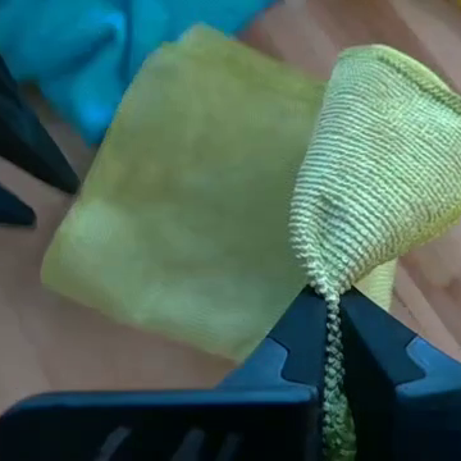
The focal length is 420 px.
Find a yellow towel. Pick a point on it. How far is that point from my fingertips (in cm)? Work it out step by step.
Where the fingertips would meet: at (329, 303), depth: about 10.9 cm
Yellow towel: at (170, 255), depth: about 20.2 cm
Ahead = object depth - fingertip depth = 20.2 - 10.9 = 9.3 cm
Right of the fingertips: about -6.8 cm
Down from the fingertips: about -0.7 cm
Total distance = sqrt(ahead^2 + right^2 + down^2) = sqrt(9.3^2 + (-6.8)^2 + (-0.7)^2) = 11.5 cm
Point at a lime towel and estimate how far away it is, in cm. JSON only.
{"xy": [409, 155], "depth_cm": 10.9}
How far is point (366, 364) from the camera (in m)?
0.072
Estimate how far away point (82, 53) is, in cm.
21.9
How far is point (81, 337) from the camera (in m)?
0.211
